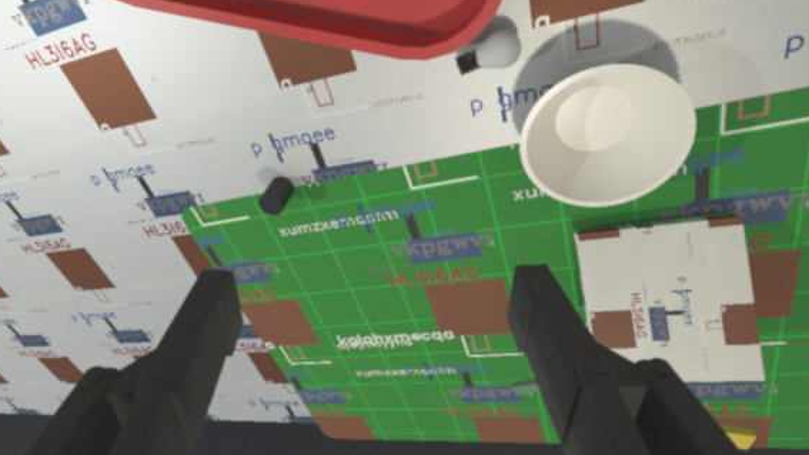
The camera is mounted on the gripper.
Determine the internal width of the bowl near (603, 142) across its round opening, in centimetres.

8.0 cm.

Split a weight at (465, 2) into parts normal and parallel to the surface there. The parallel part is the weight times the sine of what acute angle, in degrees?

0°.

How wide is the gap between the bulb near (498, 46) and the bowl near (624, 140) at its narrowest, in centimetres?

2.5 cm.

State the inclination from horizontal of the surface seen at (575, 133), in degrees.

0°.

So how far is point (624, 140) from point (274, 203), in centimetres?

23.2 cm.

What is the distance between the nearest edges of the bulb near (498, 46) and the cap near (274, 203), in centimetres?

15.2 cm.

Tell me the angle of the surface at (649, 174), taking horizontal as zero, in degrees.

60°.

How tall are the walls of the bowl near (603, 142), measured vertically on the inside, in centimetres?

2.8 cm.

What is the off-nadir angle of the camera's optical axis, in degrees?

39°.

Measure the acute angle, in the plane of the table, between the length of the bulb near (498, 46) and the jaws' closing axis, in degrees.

25°.

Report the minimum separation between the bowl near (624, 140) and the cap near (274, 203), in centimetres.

16.6 cm.

